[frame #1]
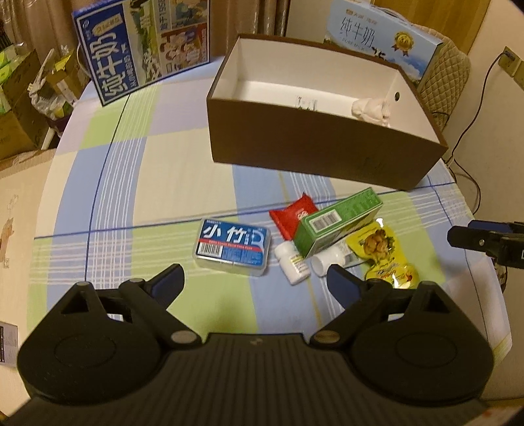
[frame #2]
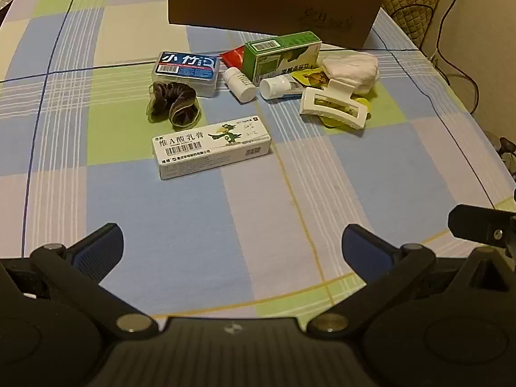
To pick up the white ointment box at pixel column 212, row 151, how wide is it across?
Looks like 4.6cm.

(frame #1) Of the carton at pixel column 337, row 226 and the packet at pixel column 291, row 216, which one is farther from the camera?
The packet is further away.

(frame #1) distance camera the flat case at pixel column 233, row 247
Roughly 26.8cm from the viewpoint.

